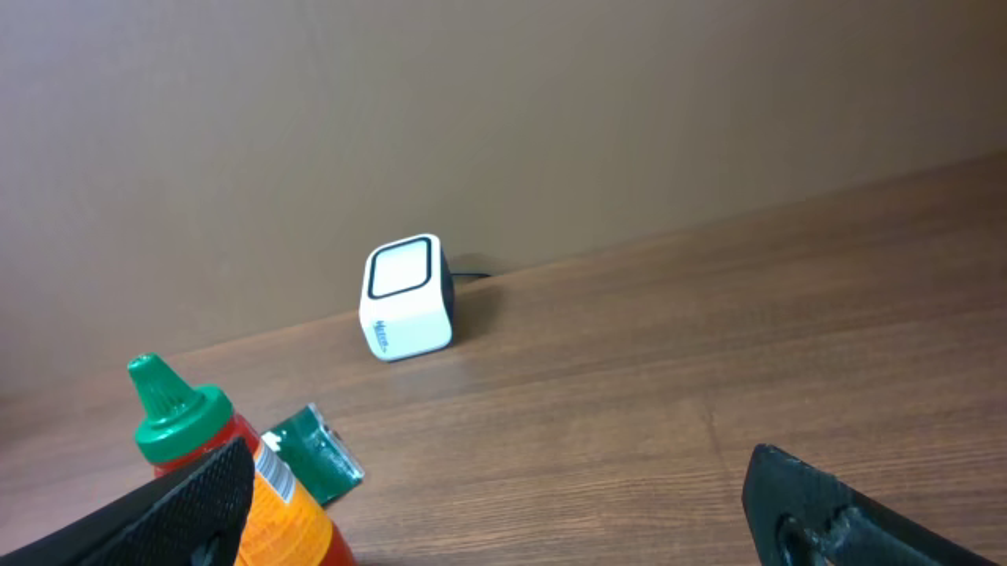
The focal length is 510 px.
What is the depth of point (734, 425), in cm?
32.3
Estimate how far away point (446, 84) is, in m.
0.54
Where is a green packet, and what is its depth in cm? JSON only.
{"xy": [309, 447], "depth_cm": 42.7}
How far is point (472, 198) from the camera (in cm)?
59.9
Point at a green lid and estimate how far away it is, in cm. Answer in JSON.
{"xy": [191, 411], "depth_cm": 21.6}
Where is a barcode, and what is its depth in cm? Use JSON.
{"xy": [271, 466], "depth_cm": 24.1}
